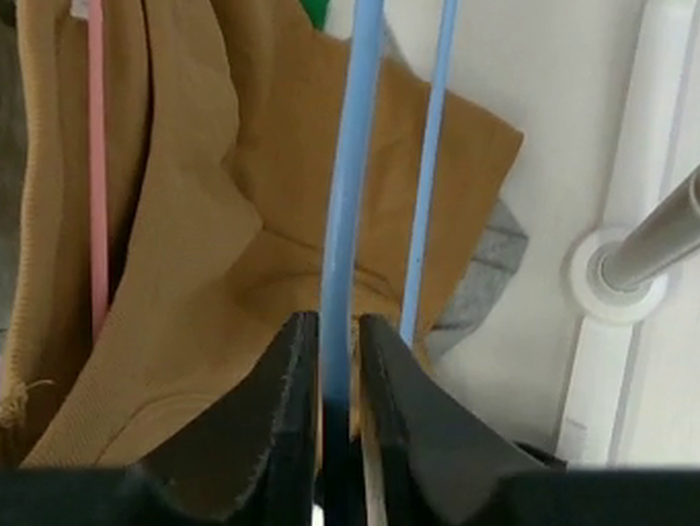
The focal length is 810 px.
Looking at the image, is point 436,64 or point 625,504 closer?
point 625,504

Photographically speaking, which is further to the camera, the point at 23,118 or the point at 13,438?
the point at 23,118

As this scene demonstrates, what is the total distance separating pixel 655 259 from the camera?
32.5 centimetres

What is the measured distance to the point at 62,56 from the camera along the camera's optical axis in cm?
21.2

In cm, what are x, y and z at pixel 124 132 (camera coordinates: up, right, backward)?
(3.8, -6.5, -22.9)

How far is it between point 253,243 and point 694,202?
0.293 meters

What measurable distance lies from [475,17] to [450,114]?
0.074 m

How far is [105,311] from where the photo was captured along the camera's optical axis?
20.9 centimetres

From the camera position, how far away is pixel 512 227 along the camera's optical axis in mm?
495

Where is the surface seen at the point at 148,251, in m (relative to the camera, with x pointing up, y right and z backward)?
(0.003, -0.058, -0.231)

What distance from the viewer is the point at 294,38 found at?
0.488 metres

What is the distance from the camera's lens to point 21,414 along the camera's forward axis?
16.9 centimetres

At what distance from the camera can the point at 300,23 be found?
485 millimetres

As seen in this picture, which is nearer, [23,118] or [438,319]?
[23,118]

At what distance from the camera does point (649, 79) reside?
1.566 feet

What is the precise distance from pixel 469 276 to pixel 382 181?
0.257ft

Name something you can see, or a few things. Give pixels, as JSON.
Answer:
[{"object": "blue hanger", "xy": [366, 29]}, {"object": "pink hanger", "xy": [93, 29]}]

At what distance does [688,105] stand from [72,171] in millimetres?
404
